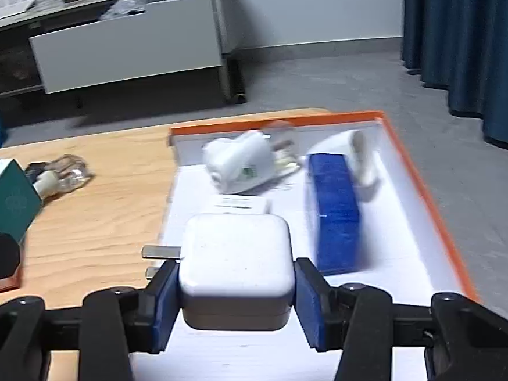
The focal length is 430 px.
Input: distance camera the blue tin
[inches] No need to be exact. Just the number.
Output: 12
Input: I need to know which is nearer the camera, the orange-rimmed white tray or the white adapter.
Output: orange-rimmed white tray
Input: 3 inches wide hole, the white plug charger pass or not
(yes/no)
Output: yes
